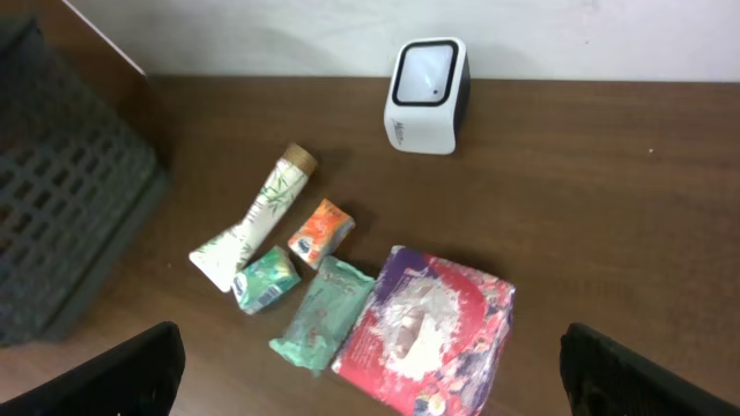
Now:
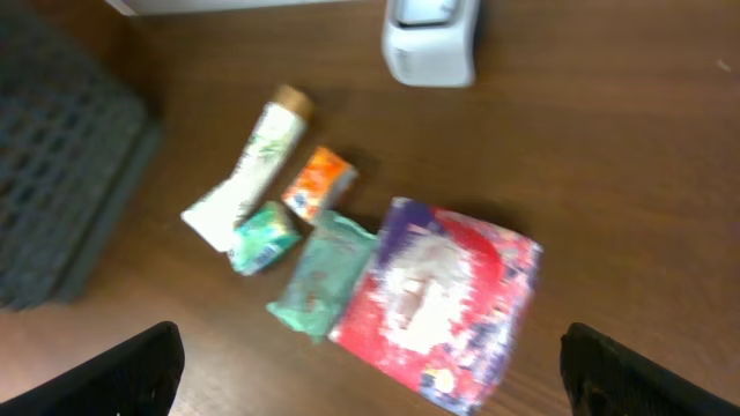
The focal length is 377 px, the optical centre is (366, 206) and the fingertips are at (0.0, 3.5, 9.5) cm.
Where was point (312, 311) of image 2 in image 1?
[314, 346]
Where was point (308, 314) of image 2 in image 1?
[310, 349]
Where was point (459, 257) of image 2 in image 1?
[449, 296]
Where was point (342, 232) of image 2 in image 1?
[343, 275]
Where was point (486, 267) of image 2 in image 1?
[471, 305]
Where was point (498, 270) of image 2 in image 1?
[482, 308]
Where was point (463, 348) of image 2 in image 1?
[452, 375]
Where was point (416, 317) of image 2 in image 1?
[412, 348]
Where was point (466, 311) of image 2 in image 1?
[455, 342]
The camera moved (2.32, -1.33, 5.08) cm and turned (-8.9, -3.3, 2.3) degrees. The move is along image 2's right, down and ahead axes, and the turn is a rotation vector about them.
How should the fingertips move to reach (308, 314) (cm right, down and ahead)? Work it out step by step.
Match in image 1: (310, 349)
Lens distortion: small
Corrected for the turn = (310, 349) rotated by (8.9, 3.3, -2.3) degrees = (338, 286)
Parallax in x = 338 - 308 = 30 px
Pixels from centre = 338 - 366 = -28 px
Depth = (focal length · move right - pixels from centre · move ahead) / parallax = (377 · 2.32 - (-28) · 5.08) / 30 = (874.64 - (-142.24)) / 30 = 1016.88 / 30 = 33.9 cm
Right of the camera = (x - centre x) · depth / focal length = (308 - 366) · 33.9 / 377 = -5.2 cm
Down from the camera = (y - centre y) · depth / focal length = (314 - 206) · 33.9 / 377 = 9.7 cm
From the fingertips = (right, down, depth) - fingertips = (-5.2, 9.7, 33.9) - (0.0, 3.5, 9.5) = (-5.2, 6.2, 24.4) cm
Would the fingertips close on that exact spot? no
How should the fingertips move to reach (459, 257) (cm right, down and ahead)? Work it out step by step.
Match in image 1: (449, 296)
Lens distortion: small
Corrected for the turn = (449, 296) rotated by (8.9, 3.3, -2.3) degrees = (472, 233)
Parallax in y = 233 - 257 = -24 px
Pixels from centre = 233 - 206 = 27 px
Depth = (focal length · move down - pixels from centre · move ahead) / parallax = (377 · (-1.33) - 27 · 5.08) / (-24) = (-501.41 - 137.16) / (-24) = -638.57 / (-24) = 26.6 cm
Right of the camera = (x - centre x) · depth / focal length = (459 - 366) · 26.6 / 377 = 6.6 cm
Down from the camera = (y - centre y) · depth / focal length = (257 - 206) · 26.6 / 377 = 3.6 cm
From the fingertips = (right, down, depth) - fingertips = (6.6, 3.6, 26.6) - (0.0, 3.5, 9.5) = (6.6, 0.1, 17.1) cm
Would the fingertips close on that exact spot? no
